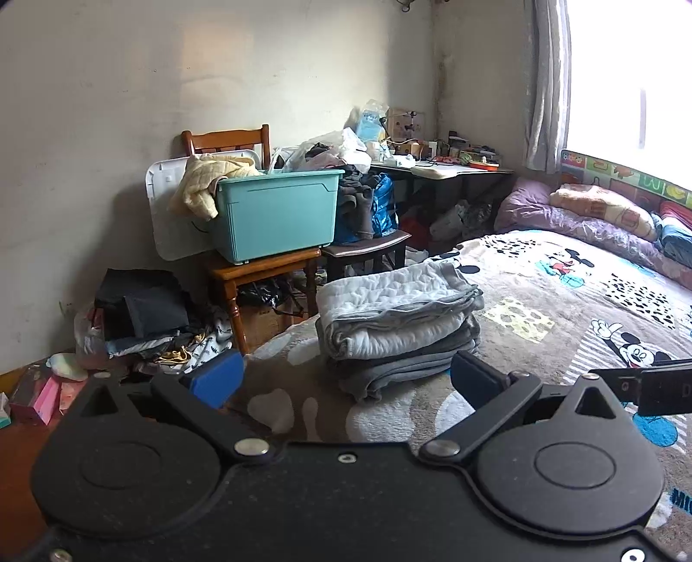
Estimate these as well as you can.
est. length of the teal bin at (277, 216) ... 452 millimetres
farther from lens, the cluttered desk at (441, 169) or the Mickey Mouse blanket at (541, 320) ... the cluttered desk
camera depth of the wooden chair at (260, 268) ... 1063 millimetres
